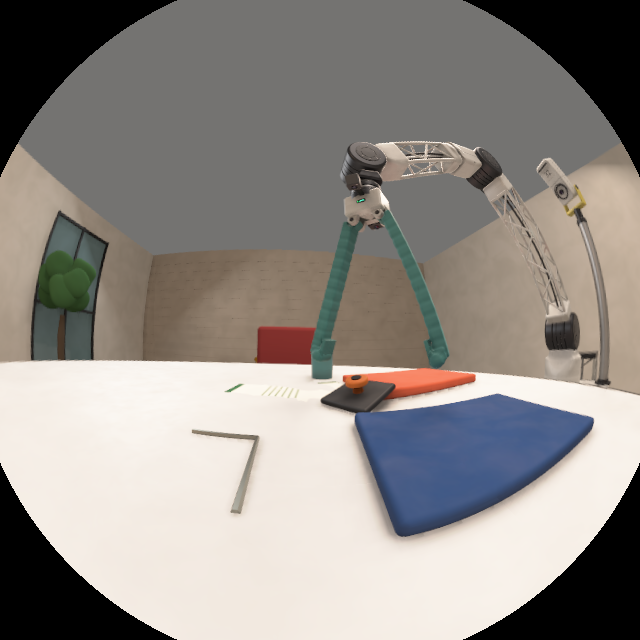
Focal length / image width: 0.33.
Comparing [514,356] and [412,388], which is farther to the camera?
[514,356]

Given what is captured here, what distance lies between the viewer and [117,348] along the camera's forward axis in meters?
2.44

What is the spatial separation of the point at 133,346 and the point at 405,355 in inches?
212.73

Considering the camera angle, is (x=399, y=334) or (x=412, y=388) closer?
(x=412, y=388)

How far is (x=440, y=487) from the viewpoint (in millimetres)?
89

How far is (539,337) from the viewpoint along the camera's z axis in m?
1.57

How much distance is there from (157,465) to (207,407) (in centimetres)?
18.5

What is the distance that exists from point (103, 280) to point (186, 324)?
181.3 centimetres

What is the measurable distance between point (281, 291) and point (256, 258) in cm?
81.8

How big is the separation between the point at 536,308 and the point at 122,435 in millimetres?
3272

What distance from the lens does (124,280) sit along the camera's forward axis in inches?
101.79

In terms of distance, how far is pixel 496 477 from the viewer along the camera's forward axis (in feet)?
0.25

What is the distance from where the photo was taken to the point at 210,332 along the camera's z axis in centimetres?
349.2

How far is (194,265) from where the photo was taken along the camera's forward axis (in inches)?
140.16

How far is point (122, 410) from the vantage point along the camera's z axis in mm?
189

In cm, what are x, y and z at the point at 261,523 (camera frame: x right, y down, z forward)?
(-3.5, 12.0, 8.0)

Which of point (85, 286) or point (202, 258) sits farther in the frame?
point (202, 258)

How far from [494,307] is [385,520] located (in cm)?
343.4

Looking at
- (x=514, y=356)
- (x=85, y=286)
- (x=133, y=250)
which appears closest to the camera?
(x=85, y=286)

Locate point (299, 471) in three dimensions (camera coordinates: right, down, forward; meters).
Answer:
(-0.017, 0.127, 0.146)

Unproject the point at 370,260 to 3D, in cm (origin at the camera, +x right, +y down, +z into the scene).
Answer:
(102.2, -120.4, 407.6)

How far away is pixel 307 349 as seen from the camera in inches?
57.24

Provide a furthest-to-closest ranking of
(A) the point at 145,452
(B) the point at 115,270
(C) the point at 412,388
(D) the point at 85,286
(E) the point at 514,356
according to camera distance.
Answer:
(B) the point at 115,270, (E) the point at 514,356, (D) the point at 85,286, (C) the point at 412,388, (A) the point at 145,452
